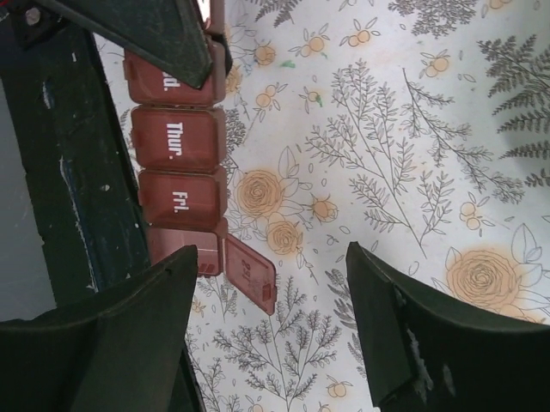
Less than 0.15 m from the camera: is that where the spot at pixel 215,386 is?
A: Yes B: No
B: No
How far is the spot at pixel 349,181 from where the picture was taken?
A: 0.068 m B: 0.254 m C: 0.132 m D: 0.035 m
B: 0.254 m
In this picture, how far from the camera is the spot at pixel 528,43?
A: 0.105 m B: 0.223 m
B: 0.223 m
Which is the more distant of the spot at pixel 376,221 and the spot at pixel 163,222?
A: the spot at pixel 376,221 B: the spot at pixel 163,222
A: the spot at pixel 376,221
